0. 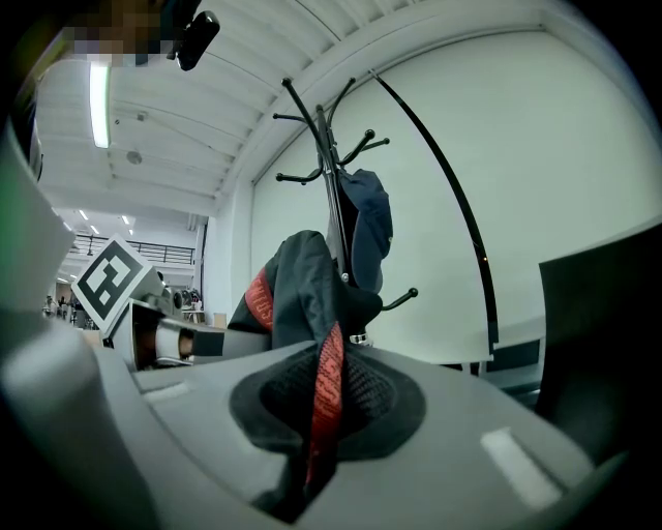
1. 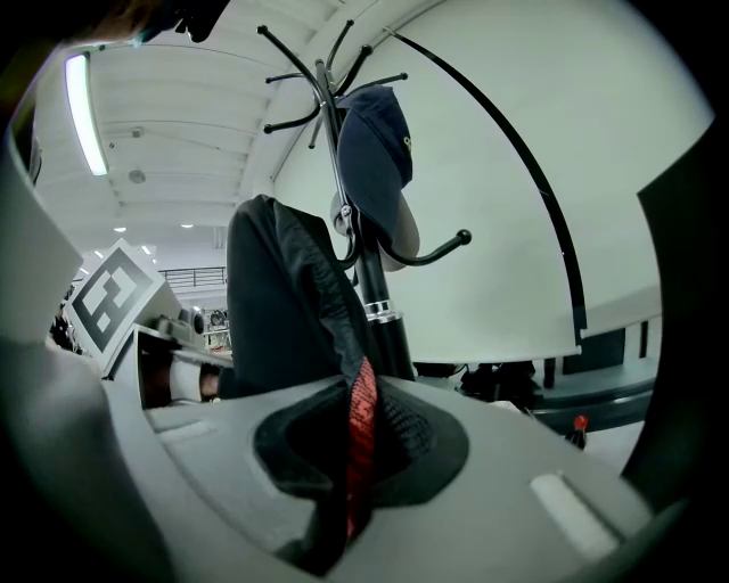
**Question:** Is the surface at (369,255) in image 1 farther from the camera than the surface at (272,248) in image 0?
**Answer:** no

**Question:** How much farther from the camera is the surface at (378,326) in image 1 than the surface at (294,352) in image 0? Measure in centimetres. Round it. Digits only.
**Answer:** 9

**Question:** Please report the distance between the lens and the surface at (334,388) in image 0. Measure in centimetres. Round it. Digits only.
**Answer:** 7

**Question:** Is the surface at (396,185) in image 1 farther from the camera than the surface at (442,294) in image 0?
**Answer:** no

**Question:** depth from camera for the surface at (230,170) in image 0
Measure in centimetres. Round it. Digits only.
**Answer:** 170

